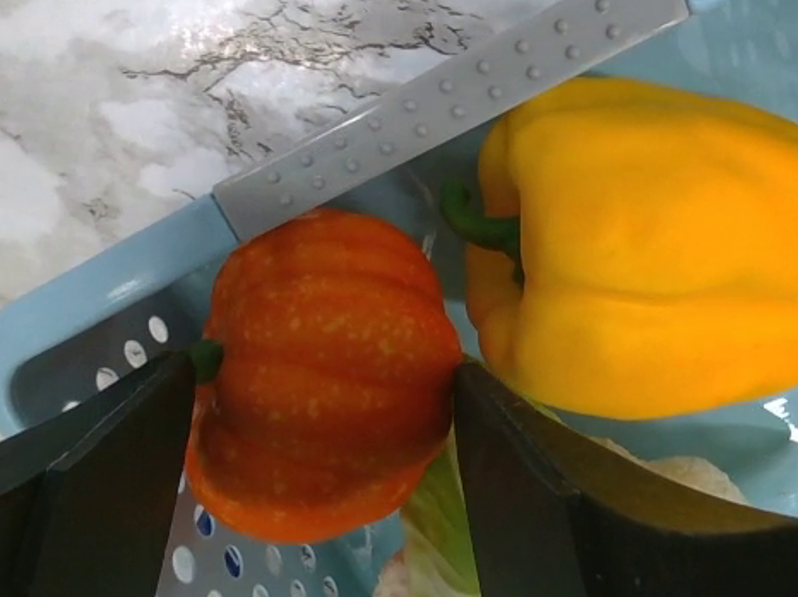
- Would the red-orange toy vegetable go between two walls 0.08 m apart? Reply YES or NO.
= YES.
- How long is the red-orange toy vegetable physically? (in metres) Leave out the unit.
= 0.071
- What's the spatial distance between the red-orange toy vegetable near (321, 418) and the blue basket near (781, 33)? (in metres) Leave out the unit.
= 0.150
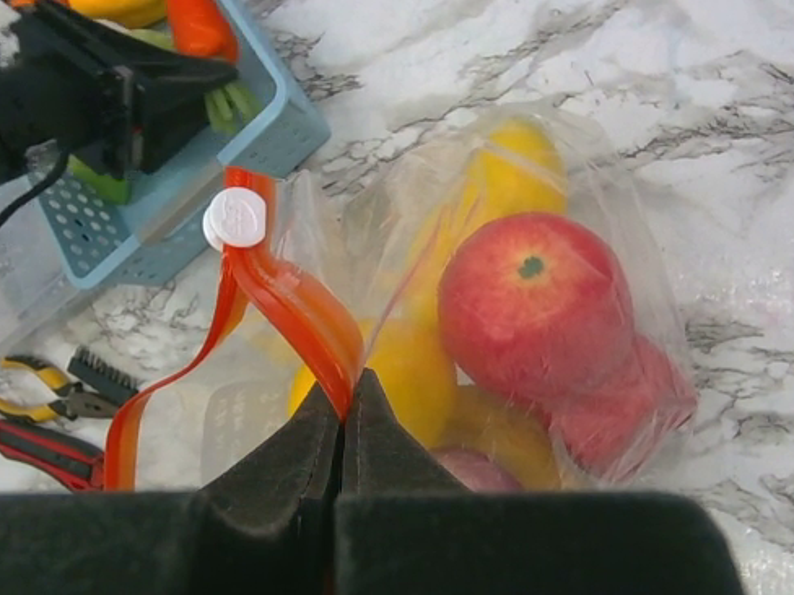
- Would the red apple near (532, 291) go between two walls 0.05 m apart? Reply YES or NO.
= NO.
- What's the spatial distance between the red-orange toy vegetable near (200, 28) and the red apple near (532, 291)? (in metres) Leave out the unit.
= 0.314
